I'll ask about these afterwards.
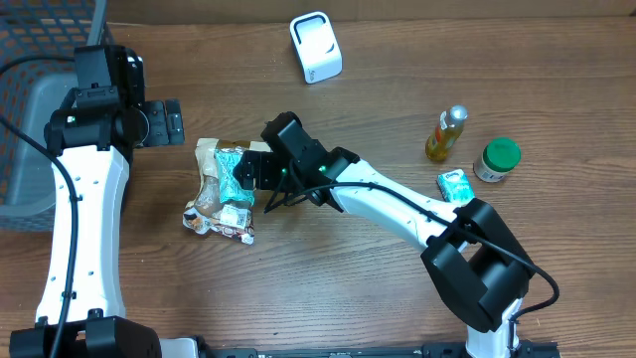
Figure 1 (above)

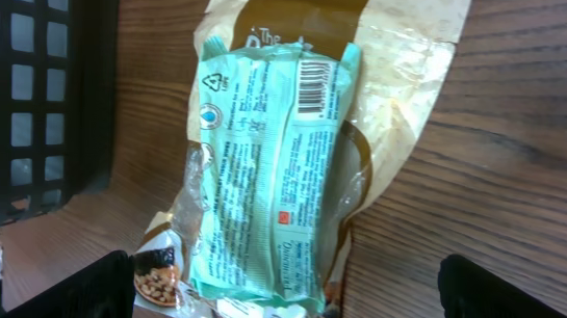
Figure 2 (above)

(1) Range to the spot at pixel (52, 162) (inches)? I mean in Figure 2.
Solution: ~11.3 in
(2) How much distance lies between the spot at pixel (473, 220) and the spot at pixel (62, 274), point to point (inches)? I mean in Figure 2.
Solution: ~18.8 in
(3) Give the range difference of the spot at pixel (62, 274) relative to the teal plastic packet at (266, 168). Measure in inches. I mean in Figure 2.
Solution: ~11.3 in
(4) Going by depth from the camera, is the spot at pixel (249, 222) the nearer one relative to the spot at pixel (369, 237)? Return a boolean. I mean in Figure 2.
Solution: true
